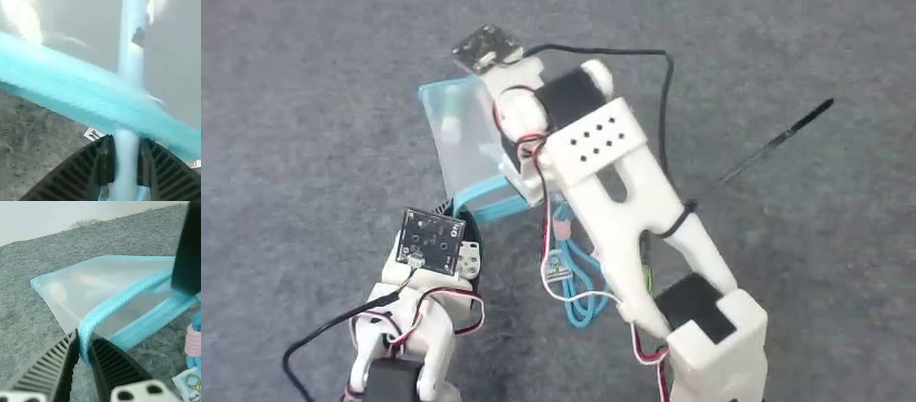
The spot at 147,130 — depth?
14.1 cm.
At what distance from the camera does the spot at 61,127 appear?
24.1 cm.
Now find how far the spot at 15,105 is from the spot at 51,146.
4.0 cm.
